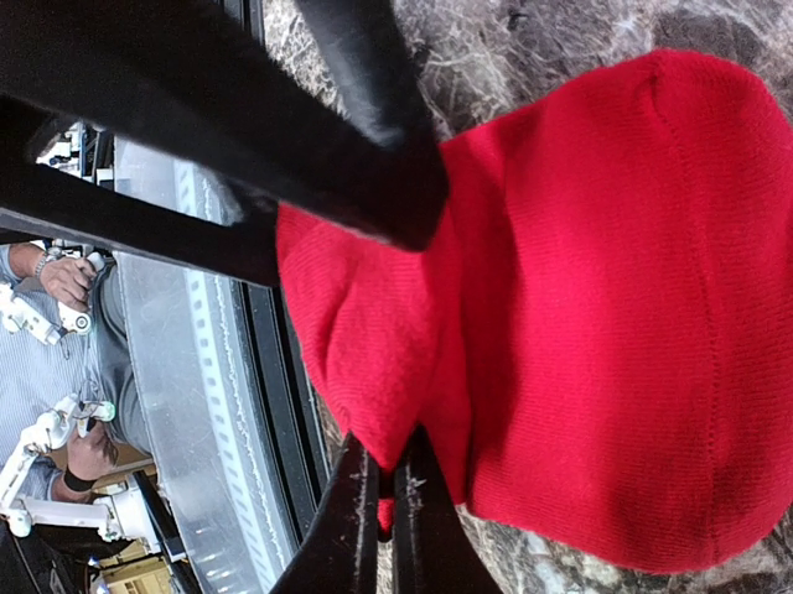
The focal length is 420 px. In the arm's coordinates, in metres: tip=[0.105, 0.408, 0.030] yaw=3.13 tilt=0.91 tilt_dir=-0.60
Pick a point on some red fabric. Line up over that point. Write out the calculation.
Red fabric: pixel (585, 340)
Where the gripper would land: (437, 427)
Gap right in the picture: about 0.032 m
Gap up in the picture: about 0.025 m
Picture right, in the arm's axes = (cos(yaw), sin(yaw)) = (cos(3.13), sin(3.13)) = (-1.000, 0.012)
Picture up, in the arm's axes = (-sin(yaw), cos(yaw)) = (-0.012, -1.000)
Move = gap right * picture right + gap up * picture up = 0.032 * (-1.000, 0.012) + 0.025 * (-0.012, -1.000) = (-0.032, -0.025) m
Goal = tip + move = (0.105, 0.408) + (-0.032, -0.025) = (0.073, 0.383) m
Length of the move = sqrt((-0.032)^2 + (-0.025)^2) = 0.041 m
Lined up to begin with (within 0.02 m)? 0.041 >= 0.02, so no
